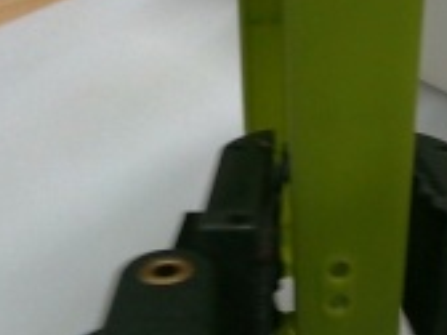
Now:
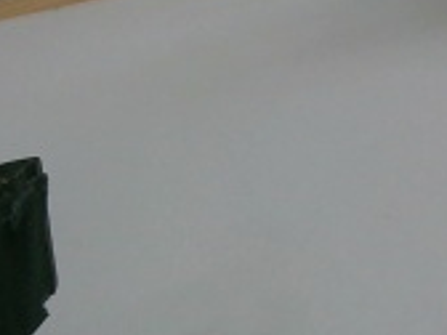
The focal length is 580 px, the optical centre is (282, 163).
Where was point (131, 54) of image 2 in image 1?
out of view
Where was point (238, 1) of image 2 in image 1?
out of view
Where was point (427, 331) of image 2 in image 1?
out of view
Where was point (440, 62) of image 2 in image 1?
[38, 236]
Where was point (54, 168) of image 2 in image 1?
out of view
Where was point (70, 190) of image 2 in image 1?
out of view
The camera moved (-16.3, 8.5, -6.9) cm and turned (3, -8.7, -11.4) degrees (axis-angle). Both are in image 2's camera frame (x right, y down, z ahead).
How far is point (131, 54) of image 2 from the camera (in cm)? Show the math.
In image 1: out of view, so can't triangulate
Depth ≈ 34.7 cm
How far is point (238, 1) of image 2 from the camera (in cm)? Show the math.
In image 1: out of view, so can't triangulate
Depth ≈ 40.3 cm
